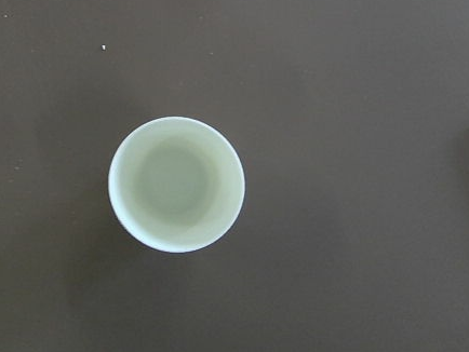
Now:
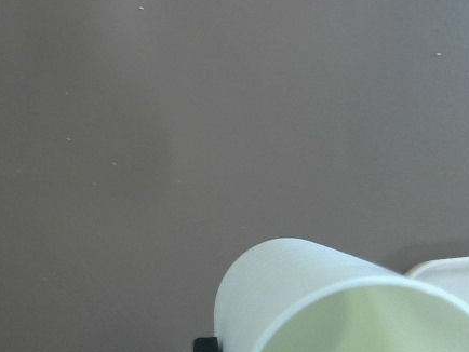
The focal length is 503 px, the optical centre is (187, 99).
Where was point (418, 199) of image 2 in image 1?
[460, 58]
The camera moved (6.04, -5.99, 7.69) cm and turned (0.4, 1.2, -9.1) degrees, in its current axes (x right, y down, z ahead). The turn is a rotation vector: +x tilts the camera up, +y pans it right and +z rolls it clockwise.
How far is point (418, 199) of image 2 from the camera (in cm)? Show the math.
Same point in image 1: (460, 58)
Lens distortion: small
Corrected for the turn = (460, 58) rotated by (-0.4, -1.2, 9.1) degrees = (449, 104)
Shift in y = 104 − 199 = -95 px
Pixels from centre = 104 − 99 = 5 px
Depth = (focal length × move down − pixels from centre × move ahead) / shift = (503 × (-5.99) − 5 × 7.69) / (-95) = (-3012.97 − 38.45) / (-95) = -3051.42 / (-95) = 32.1 cm
